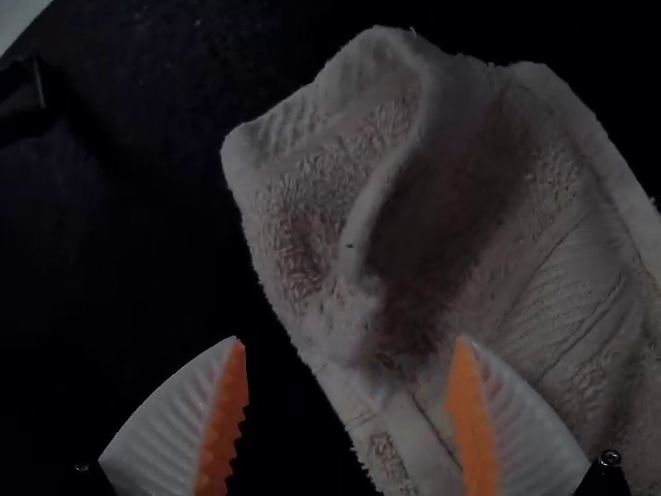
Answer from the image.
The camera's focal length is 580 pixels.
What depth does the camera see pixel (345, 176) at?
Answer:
14.4cm
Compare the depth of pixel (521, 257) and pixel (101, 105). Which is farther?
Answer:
Pixel (101, 105)
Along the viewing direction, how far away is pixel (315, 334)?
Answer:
14.2cm
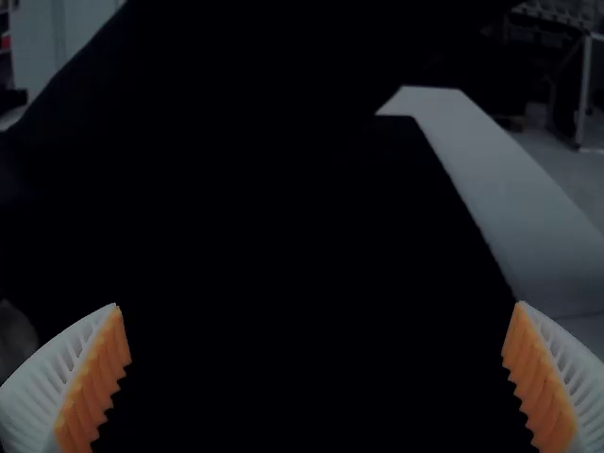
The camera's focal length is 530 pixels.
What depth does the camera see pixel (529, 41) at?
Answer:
332.4cm
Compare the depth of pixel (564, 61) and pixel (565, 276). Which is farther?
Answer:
Pixel (564, 61)
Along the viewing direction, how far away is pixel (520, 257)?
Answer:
50.5cm
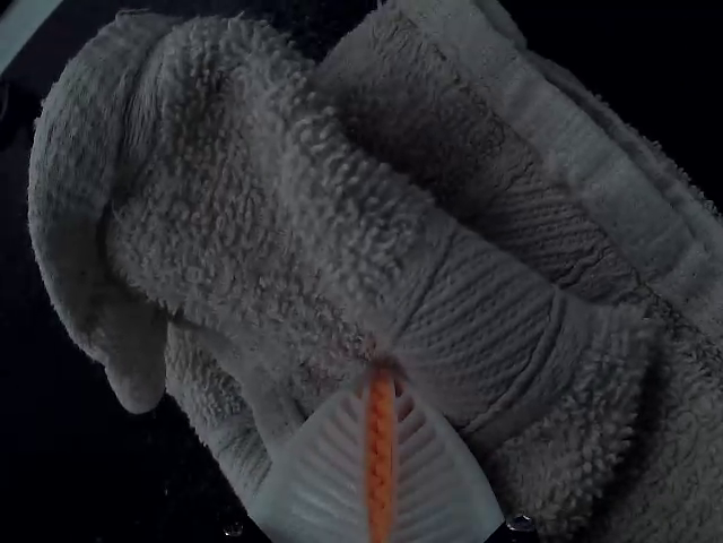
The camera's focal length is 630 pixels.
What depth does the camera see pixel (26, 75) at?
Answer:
31.1cm
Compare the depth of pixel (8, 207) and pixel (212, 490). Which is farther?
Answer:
Pixel (8, 207)
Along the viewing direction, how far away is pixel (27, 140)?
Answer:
26.5cm
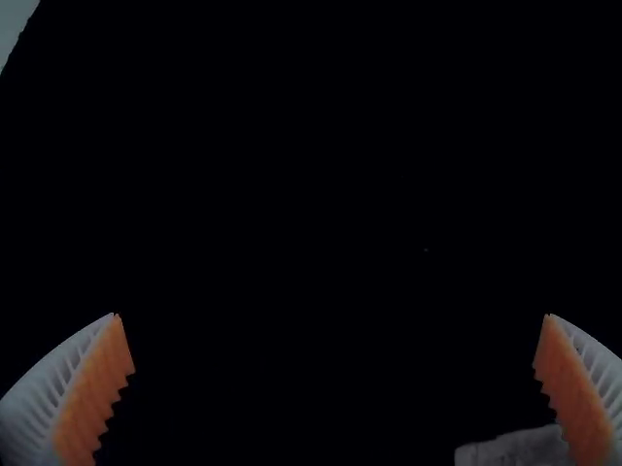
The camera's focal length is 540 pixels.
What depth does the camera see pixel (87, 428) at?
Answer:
9.5cm
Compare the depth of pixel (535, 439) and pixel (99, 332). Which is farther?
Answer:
Pixel (535, 439)
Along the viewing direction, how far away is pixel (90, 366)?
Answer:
10.0cm
